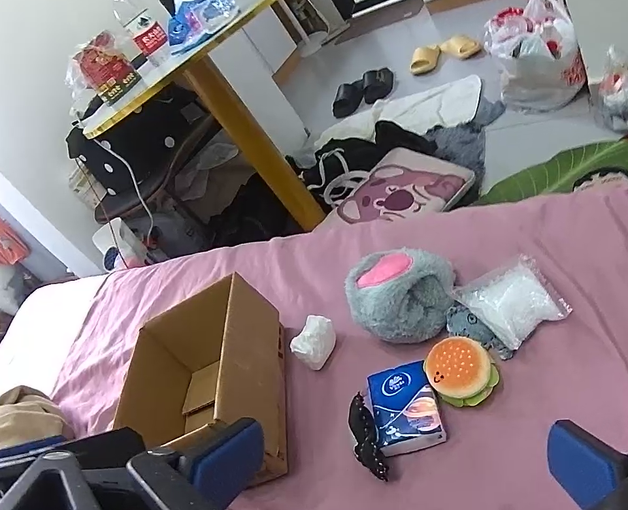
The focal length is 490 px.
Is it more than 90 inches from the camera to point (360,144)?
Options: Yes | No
No
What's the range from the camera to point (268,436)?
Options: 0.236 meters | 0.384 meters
0.384 meters
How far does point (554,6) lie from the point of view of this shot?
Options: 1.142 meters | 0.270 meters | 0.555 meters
1.142 meters
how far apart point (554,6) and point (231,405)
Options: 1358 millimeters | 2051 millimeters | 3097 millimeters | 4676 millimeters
1358 millimeters
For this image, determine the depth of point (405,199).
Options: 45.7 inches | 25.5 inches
45.7 inches
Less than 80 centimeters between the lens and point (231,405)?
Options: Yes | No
Yes
